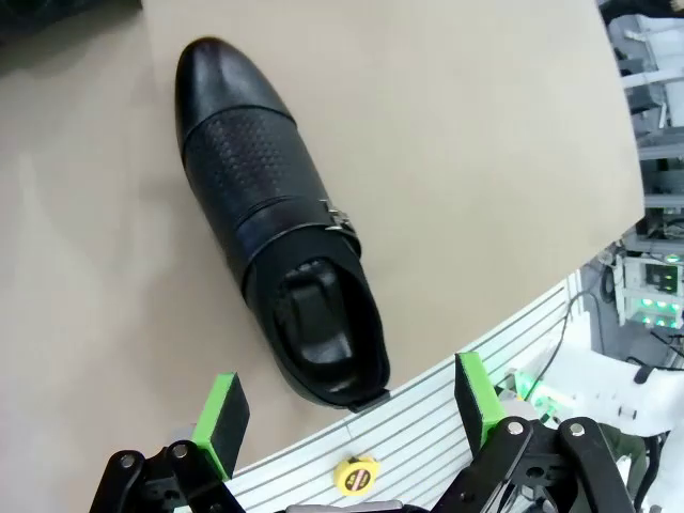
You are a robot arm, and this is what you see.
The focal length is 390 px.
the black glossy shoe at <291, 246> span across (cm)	6.8
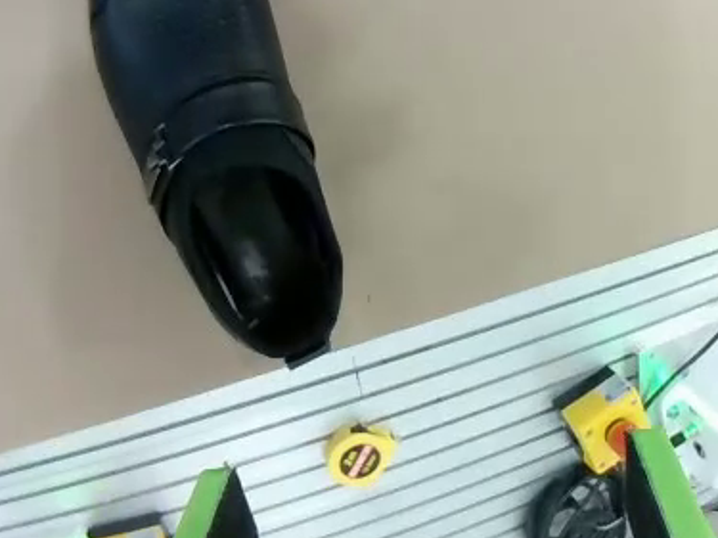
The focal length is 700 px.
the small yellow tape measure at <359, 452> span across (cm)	6.2
